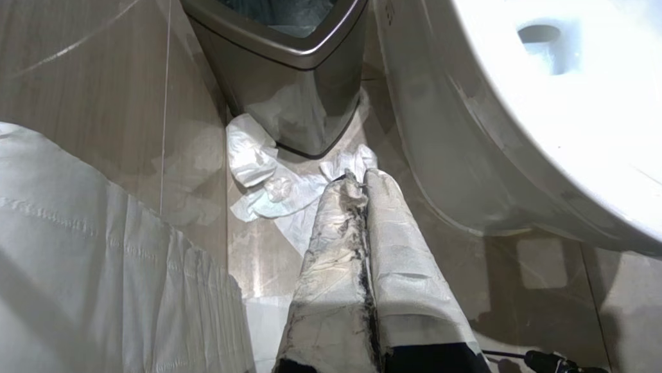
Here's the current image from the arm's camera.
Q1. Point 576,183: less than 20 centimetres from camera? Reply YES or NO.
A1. NO

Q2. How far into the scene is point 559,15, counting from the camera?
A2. 55 centimetres

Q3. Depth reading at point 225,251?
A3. 74 centimetres

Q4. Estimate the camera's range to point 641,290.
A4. 67 centimetres

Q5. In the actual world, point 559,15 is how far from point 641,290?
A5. 46 centimetres

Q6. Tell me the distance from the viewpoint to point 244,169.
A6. 76 centimetres

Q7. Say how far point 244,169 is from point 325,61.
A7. 29 centimetres

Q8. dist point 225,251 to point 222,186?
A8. 12 centimetres

